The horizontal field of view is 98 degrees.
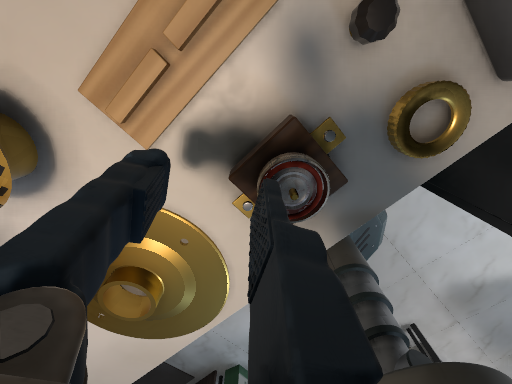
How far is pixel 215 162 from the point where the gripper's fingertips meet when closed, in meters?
0.072

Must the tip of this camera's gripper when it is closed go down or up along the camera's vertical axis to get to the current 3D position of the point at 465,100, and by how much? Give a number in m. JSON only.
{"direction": "up", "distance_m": 0.075}

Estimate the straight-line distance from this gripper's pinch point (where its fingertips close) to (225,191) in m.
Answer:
0.072

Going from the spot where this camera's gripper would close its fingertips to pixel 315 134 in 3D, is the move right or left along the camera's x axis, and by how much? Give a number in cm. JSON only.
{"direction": "right", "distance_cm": 5.0}

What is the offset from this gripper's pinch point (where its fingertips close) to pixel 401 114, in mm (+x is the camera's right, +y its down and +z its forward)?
(114, -65, 29)

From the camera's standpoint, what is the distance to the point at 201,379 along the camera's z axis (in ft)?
5.458

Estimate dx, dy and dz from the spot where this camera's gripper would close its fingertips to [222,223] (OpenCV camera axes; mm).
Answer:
(-34, 27, 80)

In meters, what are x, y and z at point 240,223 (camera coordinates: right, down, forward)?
(-0.016, 0.032, 0.225)

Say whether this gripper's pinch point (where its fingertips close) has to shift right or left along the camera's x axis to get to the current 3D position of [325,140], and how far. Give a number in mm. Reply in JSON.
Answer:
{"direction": "right", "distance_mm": 59}

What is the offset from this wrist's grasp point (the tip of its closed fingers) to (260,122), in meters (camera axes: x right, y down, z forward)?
(0.004, -0.063, 0.041)

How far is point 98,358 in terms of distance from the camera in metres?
0.314

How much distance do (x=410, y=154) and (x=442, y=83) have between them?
54 millimetres

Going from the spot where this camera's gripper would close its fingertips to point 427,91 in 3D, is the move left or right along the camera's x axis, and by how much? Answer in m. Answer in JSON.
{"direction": "right", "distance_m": 0.129}

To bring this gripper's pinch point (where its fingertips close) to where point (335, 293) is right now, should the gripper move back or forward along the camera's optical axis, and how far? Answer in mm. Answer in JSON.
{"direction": "back", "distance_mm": 83}

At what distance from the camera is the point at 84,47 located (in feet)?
0.533

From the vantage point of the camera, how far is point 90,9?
0.503 feet

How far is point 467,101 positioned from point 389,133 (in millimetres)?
56

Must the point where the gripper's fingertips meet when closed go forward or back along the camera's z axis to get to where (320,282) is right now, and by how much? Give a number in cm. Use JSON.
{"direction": "back", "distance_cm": 8.1}

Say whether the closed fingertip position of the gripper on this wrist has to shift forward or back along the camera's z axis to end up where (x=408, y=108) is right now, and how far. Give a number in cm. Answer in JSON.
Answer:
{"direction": "forward", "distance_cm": 2.7}

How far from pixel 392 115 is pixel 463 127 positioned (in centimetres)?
5.7
